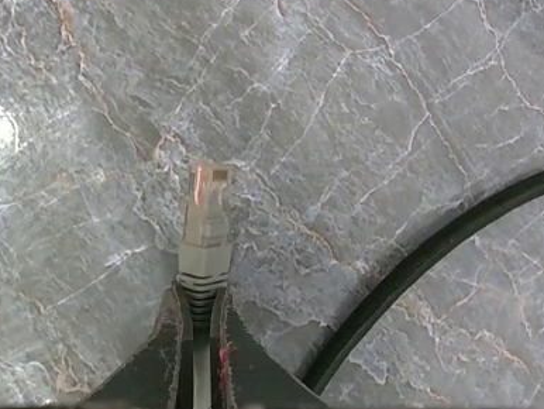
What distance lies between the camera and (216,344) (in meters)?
0.10

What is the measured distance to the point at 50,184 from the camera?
14.2 cm

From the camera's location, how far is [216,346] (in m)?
0.10

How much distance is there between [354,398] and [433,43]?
4.25 inches

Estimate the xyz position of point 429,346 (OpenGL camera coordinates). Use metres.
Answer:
(0.047, -0.043, -0.171)

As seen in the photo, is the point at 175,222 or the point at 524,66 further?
the point at 524,66

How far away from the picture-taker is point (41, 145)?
14.1 cm

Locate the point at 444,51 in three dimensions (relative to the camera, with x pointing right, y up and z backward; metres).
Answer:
(0.051, 0.045, -0.172)

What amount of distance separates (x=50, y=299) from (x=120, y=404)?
0.256 feet

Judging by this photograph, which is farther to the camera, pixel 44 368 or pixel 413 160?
pixel 413 160

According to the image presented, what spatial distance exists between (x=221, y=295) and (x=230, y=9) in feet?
0.26

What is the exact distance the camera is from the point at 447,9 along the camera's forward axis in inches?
6.78

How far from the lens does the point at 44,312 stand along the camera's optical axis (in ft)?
0.46

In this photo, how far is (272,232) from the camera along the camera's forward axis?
0.16 meters

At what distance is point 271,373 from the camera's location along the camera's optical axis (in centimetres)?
8.9

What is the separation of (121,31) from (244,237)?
0.07m

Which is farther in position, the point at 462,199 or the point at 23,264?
the point at 462,199

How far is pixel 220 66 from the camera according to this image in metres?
0.15

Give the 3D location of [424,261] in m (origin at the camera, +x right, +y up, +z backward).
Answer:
(0.045, -0.017, -0.167)

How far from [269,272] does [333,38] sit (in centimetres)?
7.0

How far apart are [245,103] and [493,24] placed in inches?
3.20
